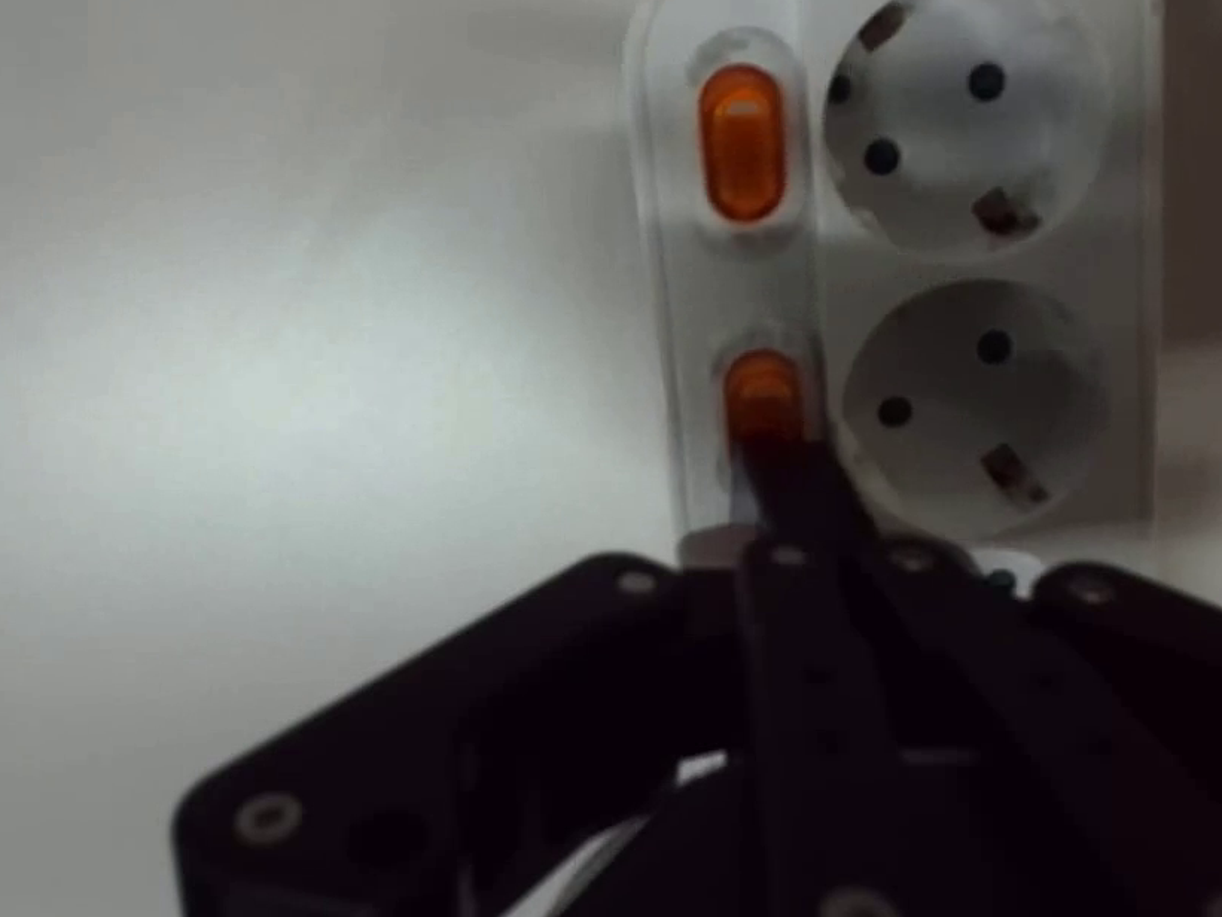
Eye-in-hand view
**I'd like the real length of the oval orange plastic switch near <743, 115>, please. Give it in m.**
Around 0.022 meters long.

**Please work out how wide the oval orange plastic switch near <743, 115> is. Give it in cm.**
Around 1.2 centimeters across.

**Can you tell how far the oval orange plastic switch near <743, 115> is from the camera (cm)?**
15.5 centimeters or so.

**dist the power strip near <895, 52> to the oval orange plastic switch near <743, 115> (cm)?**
About 2.9 centimeters.

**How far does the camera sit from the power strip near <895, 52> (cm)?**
It's about 16.5 centimeters away.

